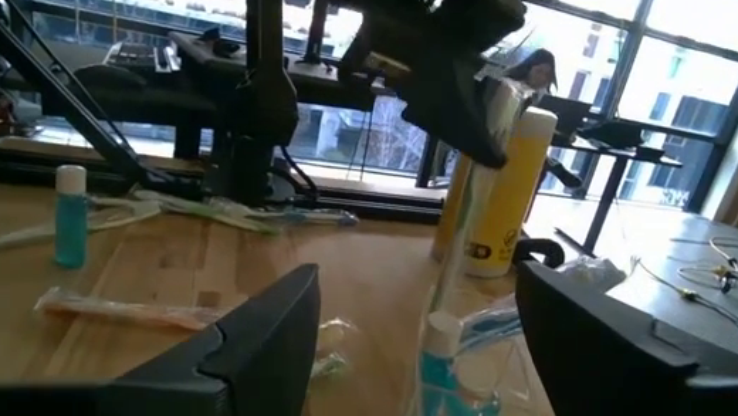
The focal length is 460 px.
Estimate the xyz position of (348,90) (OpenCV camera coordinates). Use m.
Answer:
(-0.048, -0.280, 1.088)

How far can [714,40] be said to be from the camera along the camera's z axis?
13.129 ft

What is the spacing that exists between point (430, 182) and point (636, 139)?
51.19 inches

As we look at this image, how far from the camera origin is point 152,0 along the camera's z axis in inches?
114.25

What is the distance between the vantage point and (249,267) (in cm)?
49.4

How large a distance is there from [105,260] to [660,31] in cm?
469.3

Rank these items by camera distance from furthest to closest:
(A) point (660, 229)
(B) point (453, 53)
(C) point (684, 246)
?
(A) point (660, 229) > (C) point (684, 246) > (B) point (453, 53)

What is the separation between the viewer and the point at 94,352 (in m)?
0.34

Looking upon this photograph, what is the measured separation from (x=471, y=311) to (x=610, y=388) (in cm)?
44.6

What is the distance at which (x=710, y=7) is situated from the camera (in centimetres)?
387.6

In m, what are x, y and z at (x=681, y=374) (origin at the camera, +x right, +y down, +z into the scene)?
(0.040, 0.021, 0.057)

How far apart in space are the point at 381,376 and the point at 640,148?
2868 millimetres

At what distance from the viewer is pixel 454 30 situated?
0.35m

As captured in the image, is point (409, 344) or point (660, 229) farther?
point (660, 229)

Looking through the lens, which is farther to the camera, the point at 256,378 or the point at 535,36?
the point at 535,36

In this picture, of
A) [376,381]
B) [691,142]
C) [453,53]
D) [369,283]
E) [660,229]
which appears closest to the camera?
[453,53]

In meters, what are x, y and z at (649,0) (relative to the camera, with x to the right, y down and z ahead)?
(2.362, -1.746, 3.731)

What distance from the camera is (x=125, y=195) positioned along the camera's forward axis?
588 mm

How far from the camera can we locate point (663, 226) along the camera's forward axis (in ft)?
13.36

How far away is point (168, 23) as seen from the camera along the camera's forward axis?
2.97 m

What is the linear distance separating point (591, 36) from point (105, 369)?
4.28m

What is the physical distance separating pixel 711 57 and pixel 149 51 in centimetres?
481.2

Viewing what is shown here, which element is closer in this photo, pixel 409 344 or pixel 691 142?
pixel 409 344
